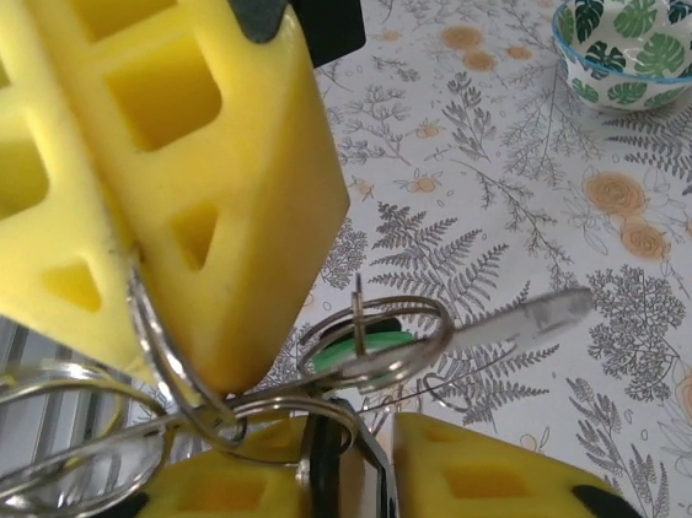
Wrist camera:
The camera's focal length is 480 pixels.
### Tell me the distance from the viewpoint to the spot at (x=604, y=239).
~30.5 cm.

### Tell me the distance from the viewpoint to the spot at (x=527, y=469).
~6.7 cm.

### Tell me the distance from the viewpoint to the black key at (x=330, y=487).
~6.7 cm.

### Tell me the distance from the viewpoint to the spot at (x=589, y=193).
~32.8 cm.

